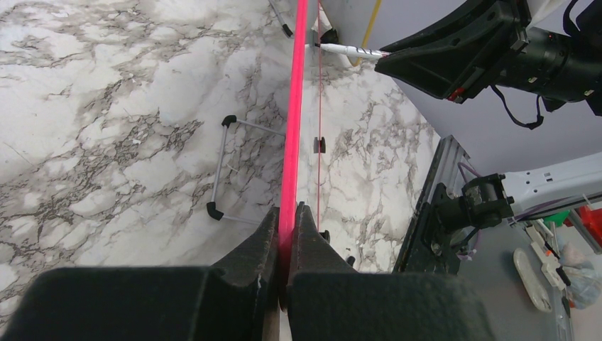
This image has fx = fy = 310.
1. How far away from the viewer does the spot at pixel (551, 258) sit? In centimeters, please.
roughly 89.0 centimetres
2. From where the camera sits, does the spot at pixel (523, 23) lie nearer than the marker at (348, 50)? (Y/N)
Y
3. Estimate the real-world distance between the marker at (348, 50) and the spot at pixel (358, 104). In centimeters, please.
roughly 34.9 centimetres
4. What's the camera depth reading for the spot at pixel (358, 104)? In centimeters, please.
roughly 66.7 centimetres
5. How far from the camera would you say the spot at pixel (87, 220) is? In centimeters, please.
roughly 29.5 centimetres
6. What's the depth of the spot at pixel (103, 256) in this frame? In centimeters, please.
roughly 29.1 centimetres
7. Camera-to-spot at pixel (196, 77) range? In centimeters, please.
roughly 43.9 centimetres
